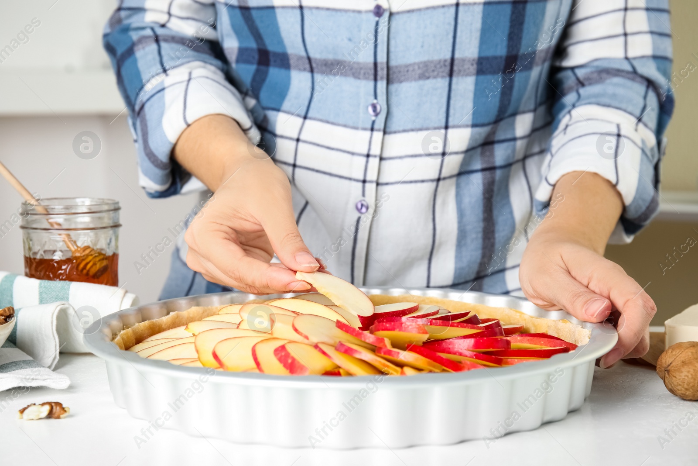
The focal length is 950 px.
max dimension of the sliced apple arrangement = 24.9 cm
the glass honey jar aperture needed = 6.6 cm
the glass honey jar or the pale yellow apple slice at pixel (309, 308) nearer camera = The pale yellow apple slice
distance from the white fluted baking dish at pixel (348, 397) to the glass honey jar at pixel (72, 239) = 37.1 cm
